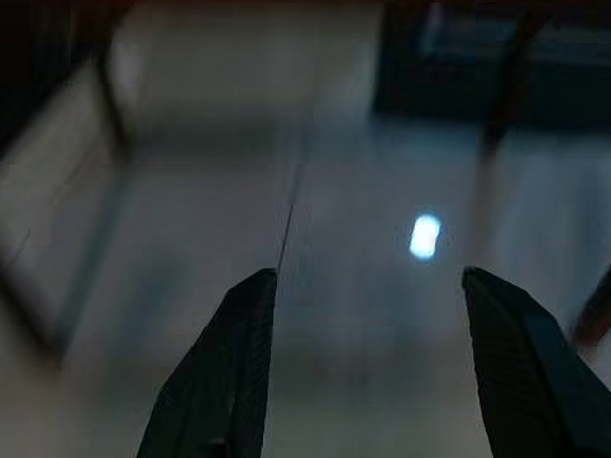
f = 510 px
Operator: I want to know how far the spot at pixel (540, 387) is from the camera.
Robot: approx. 76 mm
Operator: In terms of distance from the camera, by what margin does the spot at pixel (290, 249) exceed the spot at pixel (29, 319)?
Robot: approx. 251 mm
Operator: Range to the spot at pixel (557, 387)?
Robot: approx. 75 mm
